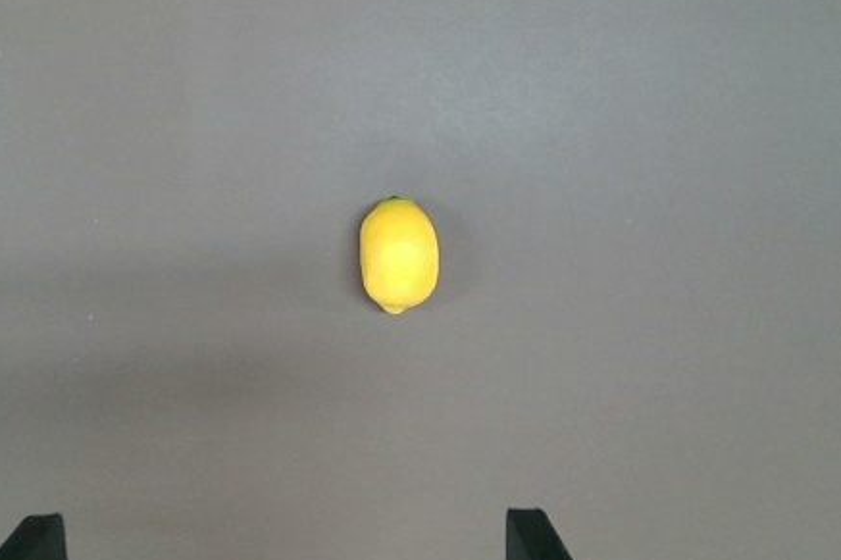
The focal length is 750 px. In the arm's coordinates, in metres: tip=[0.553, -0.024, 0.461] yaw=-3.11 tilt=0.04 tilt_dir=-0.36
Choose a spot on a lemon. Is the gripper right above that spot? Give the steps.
Lemon: pixel (397, 256)
Where the gripper would land: (335, 268)
Gap right in the image ≈ 0.048 m
Gap up in the image ≈ 0.017 m
Image right, in the arm's axes = (cos(yaw), sin(yaw)) = (cos(-3.11), sin(-3.11)) = (-1.000, -0.032)
Image up, in the arm's axes = (-sin(yaw), cos(yaw)) = (0.032, -1.000)
Move = gap right * image right + gap up * image up = 0.048 * (-1.000, -0.032) + 0.017 * (0.032, -1.000) = (-0.047, -0.019) m
New position = tip + move = (0.553, -0.024) + (-0.047, -0.019) = (0.506, -0.043) m
Distance to move = sqrt((-0.047)^2 + (-0.019)^2) = 0.051 m
Lined up (within 0.02 m)? 0.051 >= 0.02, so no
